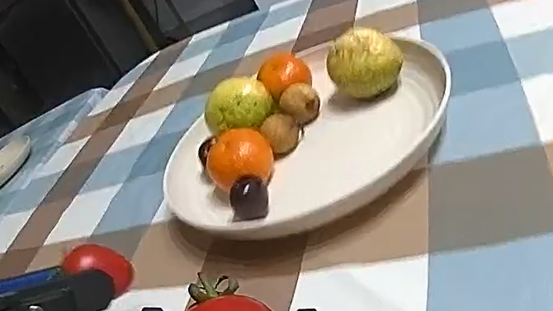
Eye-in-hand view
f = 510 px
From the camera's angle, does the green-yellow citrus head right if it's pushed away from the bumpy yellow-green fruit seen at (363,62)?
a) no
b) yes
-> a
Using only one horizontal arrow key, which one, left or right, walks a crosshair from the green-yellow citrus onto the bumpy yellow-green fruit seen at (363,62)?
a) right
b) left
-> a
